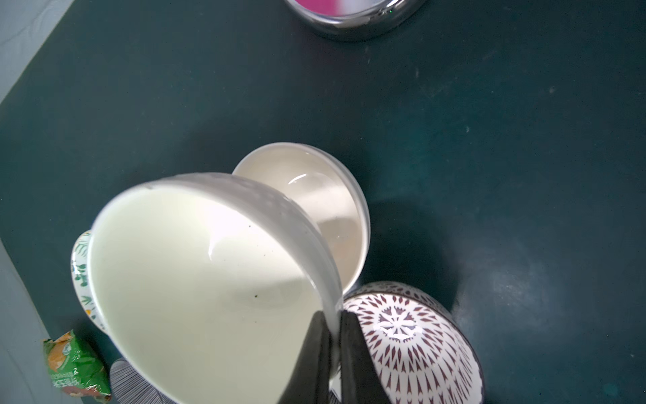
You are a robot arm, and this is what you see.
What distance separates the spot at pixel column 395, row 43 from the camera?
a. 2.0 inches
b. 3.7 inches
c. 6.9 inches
c.
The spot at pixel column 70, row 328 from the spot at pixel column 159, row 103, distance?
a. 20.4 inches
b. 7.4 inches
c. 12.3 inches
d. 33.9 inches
a.
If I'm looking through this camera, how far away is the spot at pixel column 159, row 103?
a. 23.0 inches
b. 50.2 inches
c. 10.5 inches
c.
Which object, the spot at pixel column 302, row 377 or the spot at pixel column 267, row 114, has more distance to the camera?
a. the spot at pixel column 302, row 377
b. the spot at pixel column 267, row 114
b.
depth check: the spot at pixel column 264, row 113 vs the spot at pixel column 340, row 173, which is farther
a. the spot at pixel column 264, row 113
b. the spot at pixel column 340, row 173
a.
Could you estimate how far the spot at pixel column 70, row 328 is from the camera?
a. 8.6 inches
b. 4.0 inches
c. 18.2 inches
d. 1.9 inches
c.
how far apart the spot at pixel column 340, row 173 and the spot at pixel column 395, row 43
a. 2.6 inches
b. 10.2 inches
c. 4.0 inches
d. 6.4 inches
c.
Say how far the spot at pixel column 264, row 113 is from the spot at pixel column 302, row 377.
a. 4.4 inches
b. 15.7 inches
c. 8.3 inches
c.
